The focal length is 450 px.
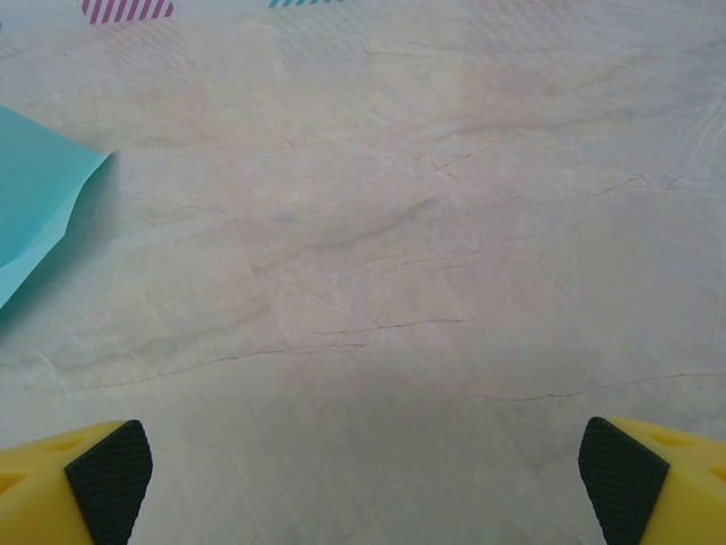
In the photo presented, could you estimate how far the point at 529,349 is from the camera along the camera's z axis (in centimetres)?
16.9

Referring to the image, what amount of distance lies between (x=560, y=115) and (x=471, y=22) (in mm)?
129

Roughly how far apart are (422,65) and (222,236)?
18.3 cm

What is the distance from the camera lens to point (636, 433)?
0.08m

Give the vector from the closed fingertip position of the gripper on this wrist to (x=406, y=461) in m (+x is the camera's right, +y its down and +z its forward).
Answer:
(0.015, 0.028, 0.057)

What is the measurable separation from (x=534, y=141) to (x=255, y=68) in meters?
0.20

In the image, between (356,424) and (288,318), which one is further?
(288,318)

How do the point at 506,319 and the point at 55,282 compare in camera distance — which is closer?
the point at 506,319

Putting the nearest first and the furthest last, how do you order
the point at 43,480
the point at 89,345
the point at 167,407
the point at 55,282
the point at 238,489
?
the point at 43,480 → the point at 238,489 → the point at 167,407 → the point at 89,345 → the point at 55,282

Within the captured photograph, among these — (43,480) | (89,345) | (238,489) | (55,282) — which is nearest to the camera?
(43,480)

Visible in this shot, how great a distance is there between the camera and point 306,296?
195mm

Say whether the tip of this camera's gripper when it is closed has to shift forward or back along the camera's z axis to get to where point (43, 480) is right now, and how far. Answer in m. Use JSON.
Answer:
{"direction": "back", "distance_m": 0.027}

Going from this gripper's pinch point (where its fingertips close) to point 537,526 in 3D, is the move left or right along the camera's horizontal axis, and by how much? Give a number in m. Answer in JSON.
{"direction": "right", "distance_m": 0.053}

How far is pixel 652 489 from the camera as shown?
71 millimetres

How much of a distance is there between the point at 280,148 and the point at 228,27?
0.18 meters

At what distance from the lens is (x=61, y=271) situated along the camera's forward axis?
22.1cm

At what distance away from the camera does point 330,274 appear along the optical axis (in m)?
0.20

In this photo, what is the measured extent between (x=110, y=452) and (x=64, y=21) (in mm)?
482

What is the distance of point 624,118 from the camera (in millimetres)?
245

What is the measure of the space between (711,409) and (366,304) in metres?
0.13

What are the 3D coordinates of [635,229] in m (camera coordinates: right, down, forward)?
(0.125, -0.020, 0.198)

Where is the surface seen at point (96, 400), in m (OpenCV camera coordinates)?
(-0.104, 0.050, 0.176)

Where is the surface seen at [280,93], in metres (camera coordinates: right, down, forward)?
(-0.052, -0.121, 0.298)

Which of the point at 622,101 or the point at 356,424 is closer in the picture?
the point at 356,424

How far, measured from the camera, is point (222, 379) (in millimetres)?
176

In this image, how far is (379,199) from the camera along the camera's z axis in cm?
22.7

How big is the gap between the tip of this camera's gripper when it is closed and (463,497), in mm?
69
